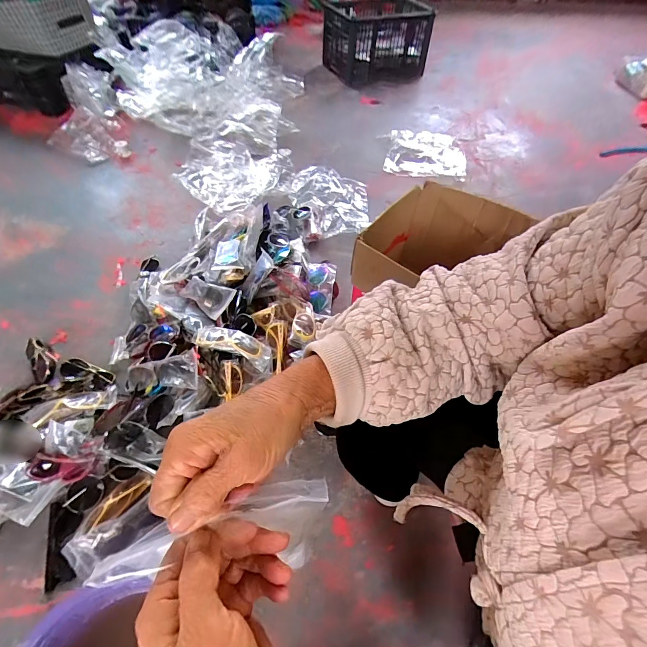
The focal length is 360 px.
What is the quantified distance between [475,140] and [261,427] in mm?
1829

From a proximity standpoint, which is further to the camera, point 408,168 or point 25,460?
point 408,168

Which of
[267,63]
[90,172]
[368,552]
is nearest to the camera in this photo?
[368,552]

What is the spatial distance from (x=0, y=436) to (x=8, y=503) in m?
0.14

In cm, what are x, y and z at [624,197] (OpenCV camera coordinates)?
(15.0, -6.3, 17.8)

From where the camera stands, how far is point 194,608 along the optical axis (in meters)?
0.17

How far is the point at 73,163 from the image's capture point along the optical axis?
1.39 m

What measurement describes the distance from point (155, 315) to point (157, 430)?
1.038 feet

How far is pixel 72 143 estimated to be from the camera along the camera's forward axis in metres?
1.38

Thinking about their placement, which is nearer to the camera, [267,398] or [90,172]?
[267,398]

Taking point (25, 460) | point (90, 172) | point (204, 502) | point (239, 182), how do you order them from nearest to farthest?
point (204, 502)
point (25, 460)
point (239, 182)
point (90, 172)

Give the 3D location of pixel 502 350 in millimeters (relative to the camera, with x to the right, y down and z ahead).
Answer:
(138, 21, 275)

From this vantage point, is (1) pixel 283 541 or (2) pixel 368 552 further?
(2) pixel 368 552

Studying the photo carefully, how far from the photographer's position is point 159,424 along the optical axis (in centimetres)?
70.5

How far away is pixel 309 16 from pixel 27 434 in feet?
8.43

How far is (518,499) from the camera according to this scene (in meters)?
0.20

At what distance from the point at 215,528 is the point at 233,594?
0.148ft

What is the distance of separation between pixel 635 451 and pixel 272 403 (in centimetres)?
18.1

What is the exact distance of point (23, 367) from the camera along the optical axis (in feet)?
2.70

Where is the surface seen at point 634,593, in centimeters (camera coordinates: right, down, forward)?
(11.5, 10.0, 13.2)

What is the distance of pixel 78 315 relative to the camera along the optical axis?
0.95 metres

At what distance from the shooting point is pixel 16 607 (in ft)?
1.88

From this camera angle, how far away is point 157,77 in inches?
57.19
